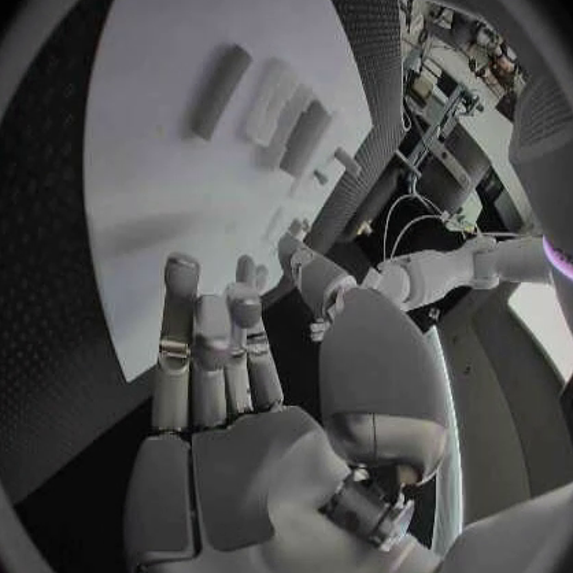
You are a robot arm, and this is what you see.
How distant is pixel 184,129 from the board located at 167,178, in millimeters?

29 millimeters.

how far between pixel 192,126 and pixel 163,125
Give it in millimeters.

20 millimeters.

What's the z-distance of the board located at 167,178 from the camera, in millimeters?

103 millimeters.

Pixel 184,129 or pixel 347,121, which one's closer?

Pixel 184,129.

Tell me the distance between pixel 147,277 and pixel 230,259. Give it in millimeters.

117 millimeters.

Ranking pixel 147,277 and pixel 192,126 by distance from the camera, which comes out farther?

Pixel 147,277.

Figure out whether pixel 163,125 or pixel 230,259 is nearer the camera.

Pixel 163,125.

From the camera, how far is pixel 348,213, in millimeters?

641 millimeters.

